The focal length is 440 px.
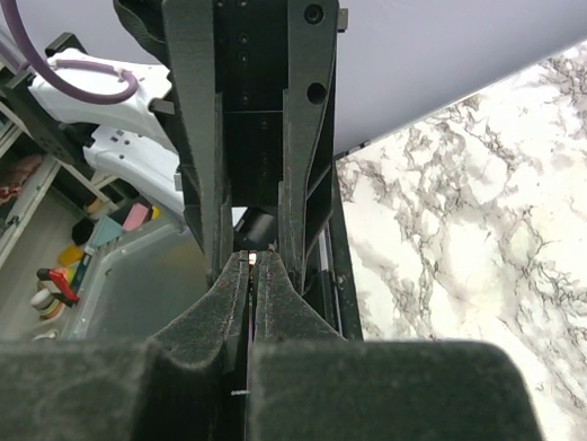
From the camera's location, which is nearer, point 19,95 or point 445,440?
point 445,440

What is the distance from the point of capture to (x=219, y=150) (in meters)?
0.170

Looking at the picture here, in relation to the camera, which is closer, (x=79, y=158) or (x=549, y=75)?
(x=79, y=158)

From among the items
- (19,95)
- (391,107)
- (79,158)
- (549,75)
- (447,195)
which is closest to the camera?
(19,95)

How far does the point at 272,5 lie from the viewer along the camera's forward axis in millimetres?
178

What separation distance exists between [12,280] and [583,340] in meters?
2.701

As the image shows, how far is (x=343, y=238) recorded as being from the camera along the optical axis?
62.3 centimetres

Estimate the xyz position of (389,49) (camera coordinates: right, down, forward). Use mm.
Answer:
(148, -264, 675)

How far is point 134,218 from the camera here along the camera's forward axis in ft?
8.289

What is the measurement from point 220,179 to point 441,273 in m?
0.399

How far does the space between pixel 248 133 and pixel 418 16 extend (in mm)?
548

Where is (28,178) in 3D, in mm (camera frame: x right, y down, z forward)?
(-1596, -251, 2581)

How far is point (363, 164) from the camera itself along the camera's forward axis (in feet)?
2.325

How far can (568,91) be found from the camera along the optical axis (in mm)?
576

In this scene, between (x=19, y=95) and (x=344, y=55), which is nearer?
(x=19, y=95)

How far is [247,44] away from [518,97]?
55.6 centimetres

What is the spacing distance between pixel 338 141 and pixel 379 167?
132 mm

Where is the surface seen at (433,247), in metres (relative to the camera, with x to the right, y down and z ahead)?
(0.166, 0.032, 0.534)

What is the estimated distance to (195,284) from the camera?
0.733 meters

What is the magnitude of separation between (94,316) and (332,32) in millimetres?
821

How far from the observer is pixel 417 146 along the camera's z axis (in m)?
0.666

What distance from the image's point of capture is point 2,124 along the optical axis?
94.49 inches

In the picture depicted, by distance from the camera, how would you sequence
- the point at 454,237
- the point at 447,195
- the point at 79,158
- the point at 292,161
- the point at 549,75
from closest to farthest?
the point at 292,161 < the point at 79,158 < the point at 454,237 < the point at 447,195 < the point at 549,75
